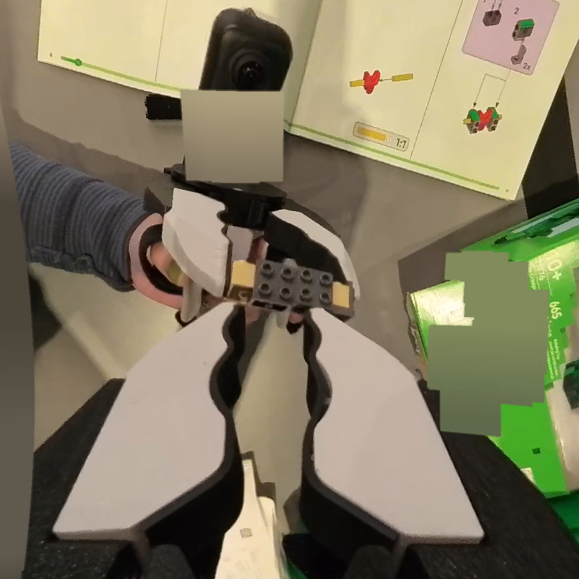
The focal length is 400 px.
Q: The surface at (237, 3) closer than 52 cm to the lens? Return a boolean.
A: true
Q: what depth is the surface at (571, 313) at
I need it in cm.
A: 30.5
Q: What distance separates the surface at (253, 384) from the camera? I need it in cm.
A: 36.9
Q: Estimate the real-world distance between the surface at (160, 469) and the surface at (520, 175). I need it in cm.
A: 38.3
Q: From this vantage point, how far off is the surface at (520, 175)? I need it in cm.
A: 35.9
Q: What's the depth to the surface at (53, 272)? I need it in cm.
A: 32.9
